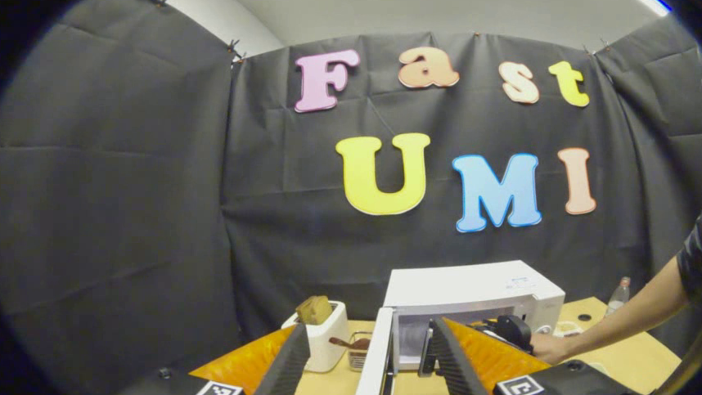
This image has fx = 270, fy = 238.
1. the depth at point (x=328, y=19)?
The depth is 194.1 cm.
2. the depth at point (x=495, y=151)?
The depth is 88.1 cm.
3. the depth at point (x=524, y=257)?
The depth is 84.8 cm.
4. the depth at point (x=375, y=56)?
The depth is 98.1 cm.
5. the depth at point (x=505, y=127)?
The depth is 86.9 cm.
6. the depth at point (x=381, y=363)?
The depth is 32.7 cm.
